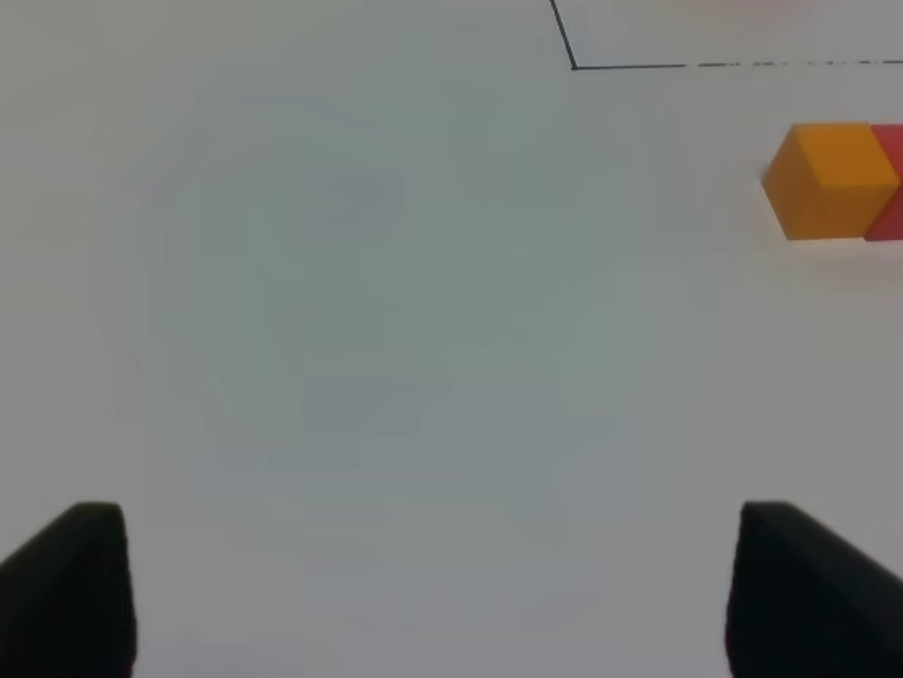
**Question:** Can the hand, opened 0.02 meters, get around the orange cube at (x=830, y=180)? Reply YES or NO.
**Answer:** NO.

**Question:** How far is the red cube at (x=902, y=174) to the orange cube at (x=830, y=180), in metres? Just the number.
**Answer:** 0.027

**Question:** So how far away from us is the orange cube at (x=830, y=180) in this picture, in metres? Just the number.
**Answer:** 0.370

